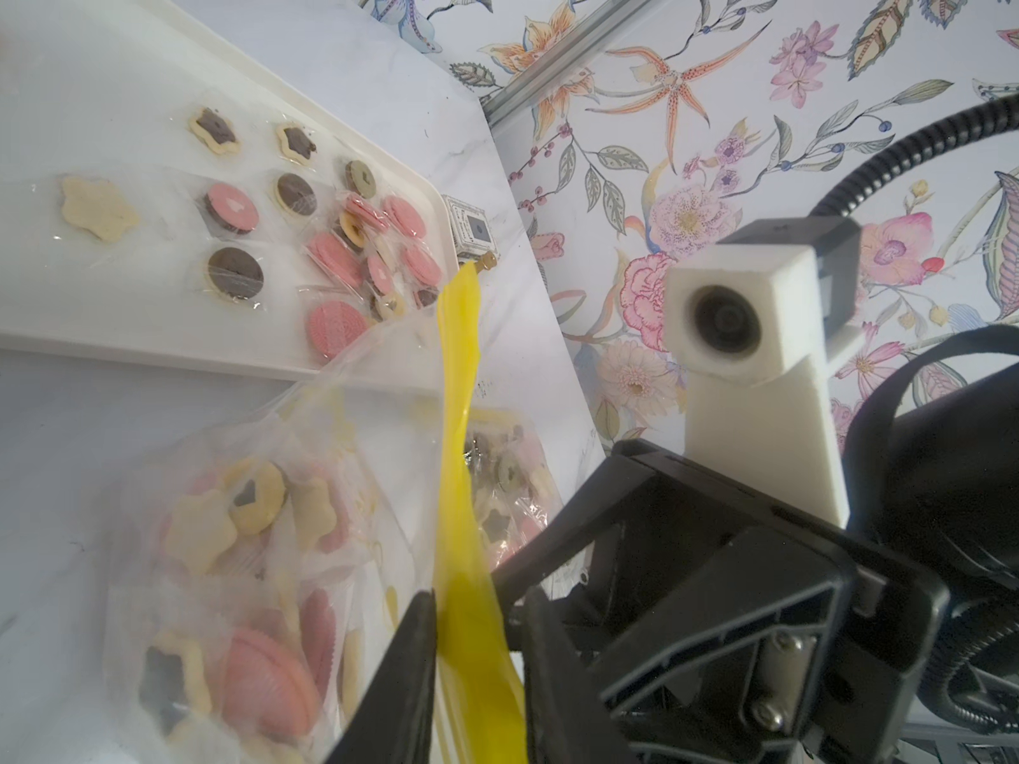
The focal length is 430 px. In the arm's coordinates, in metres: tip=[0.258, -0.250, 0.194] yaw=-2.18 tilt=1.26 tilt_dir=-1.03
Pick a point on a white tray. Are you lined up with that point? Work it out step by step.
White tray: pixel (113, 67)
Where the gripper would land if lowered straight down: (483, 614)
Error right in the image ≈ -0.125 m
Error up in the image ≈ 0.261 m
Image right, in the arm's axes = (cos(yaw), sin(yaw)) = (cos(-2.18), sin(-2.18)) = (-0.572, -0.820)
Image up, in the arm's axes = (-sin(yaw), cos(yaw)) = (0.820, -0.572)
Move = error right · image right + error up · image up = -0.125 · (-0.572, -0.820) + 0.261 · (0.820, -0.572) = (0.286, -0.047) m
Target = tip + move = (0.258, -0.250) + (0.286, -0.047) = (0.544, -0.297) m
Length of the move = √(0.286² + (-0.047)²) = 0.290 m
Lined up (within 0.02 m)? 0.290 ≥ 0.02, so no
